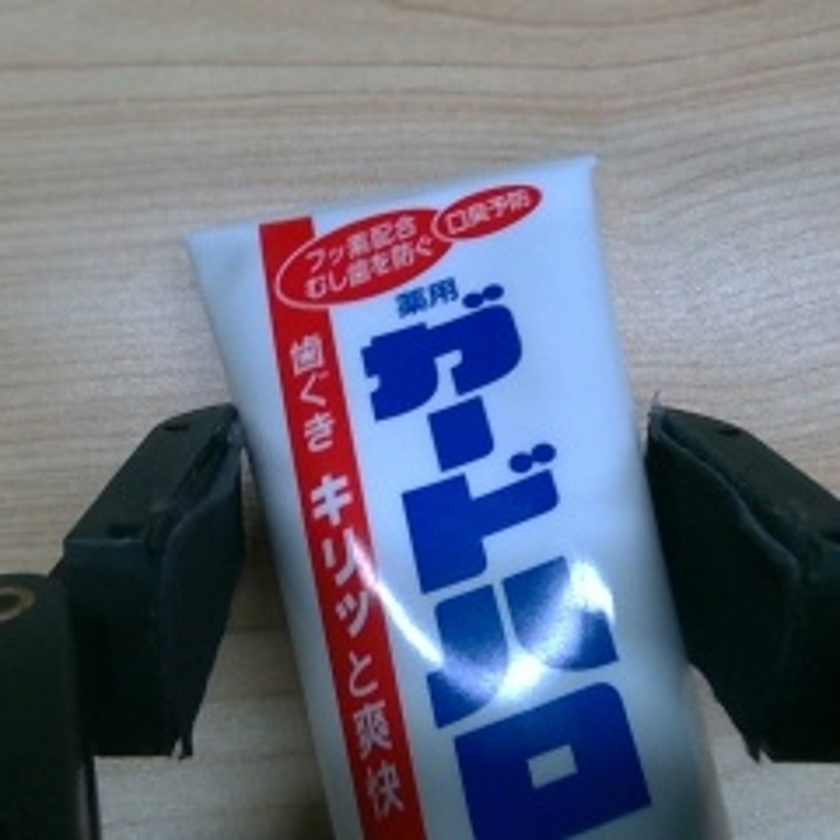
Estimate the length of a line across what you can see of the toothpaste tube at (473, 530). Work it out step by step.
Actual size: about 3.8 cm
Endpoints: (279, 569), (646, 496)
Size in pixels = sqrt((646 - 279)^2 + (569 - 496)^2) = 374 px
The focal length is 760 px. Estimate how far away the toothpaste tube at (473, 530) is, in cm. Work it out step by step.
Depth = focal length * actual size / size in pixels = 760 * 3.8 / 374 = 7.7 cm
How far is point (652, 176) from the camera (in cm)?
12.3
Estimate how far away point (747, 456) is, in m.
0.080
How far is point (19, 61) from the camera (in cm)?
13.1
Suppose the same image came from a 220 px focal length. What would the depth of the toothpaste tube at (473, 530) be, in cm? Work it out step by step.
Depth = focal length * actual size / size in pixels = 220 * 3.8 / 374 = 2.2 cm
